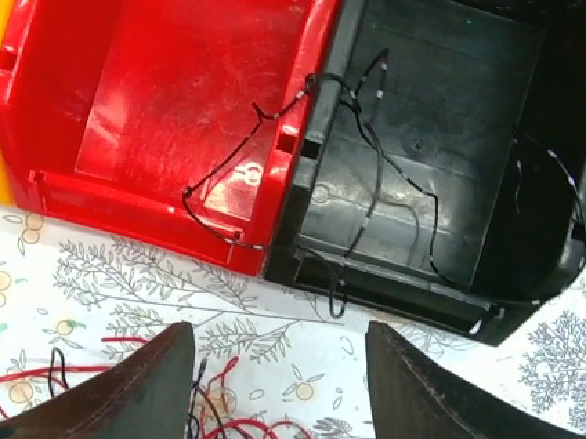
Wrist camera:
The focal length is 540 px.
Locate the black plastic bin and estimate the distance from the camera (meters).
463,68, 0.30 m
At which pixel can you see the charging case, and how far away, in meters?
Not in this picture.
